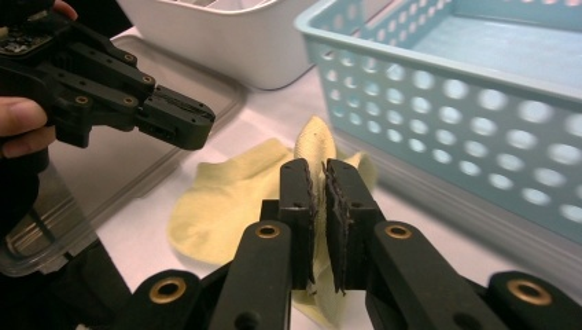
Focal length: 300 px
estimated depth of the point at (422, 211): 17.0 centimeters
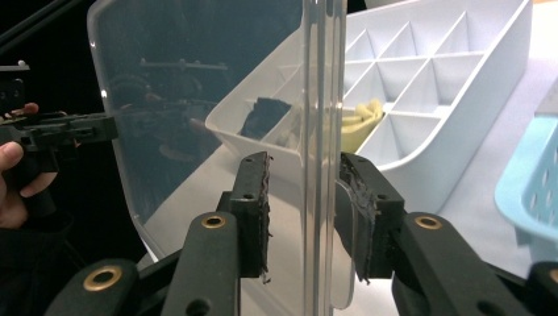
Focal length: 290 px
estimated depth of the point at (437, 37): 32.5 centimeters
